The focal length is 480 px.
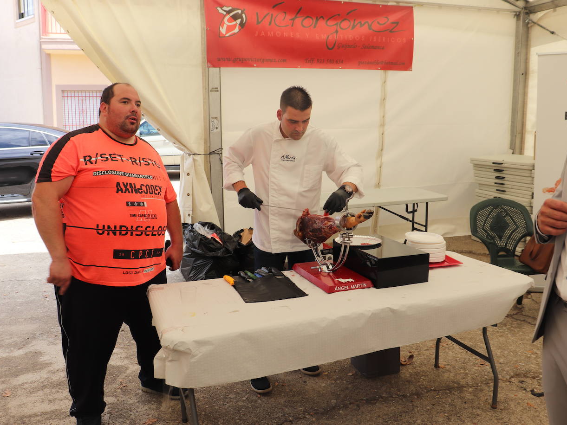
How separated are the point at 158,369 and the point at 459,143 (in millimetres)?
5123

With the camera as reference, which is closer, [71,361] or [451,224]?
[71,361]

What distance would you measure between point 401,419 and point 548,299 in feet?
4.11

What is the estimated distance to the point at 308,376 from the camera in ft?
9.35

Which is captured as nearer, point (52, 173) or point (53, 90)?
point (52, 173)

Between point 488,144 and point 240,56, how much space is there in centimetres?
338

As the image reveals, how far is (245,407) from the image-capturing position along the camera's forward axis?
2.54m

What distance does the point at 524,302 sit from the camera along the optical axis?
3.97 metres

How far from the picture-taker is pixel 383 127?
5420 millimetres

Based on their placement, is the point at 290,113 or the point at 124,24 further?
the point at 124,24

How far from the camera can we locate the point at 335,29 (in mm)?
4936

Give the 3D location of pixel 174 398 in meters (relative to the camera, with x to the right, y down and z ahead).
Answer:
(-0.58, 1.00, 2.60)

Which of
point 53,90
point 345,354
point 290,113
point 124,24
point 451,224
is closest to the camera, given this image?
point 345,354

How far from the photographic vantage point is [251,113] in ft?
15.8

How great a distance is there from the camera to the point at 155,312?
1.88 meters

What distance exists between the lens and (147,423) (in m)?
2.40

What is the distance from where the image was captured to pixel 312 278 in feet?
7.16

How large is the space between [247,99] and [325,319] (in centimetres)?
337

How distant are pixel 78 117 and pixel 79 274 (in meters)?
12.5

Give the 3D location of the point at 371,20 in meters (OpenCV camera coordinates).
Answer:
(0.92, -2.02, 5.04)

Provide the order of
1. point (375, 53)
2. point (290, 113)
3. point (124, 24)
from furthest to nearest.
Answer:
1. point (375, 53)
2. point (124, 24)
3. point (290, 113)

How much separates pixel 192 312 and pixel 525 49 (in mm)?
5776

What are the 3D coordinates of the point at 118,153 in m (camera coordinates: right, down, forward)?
(-0.73, -0.26, 2.16)
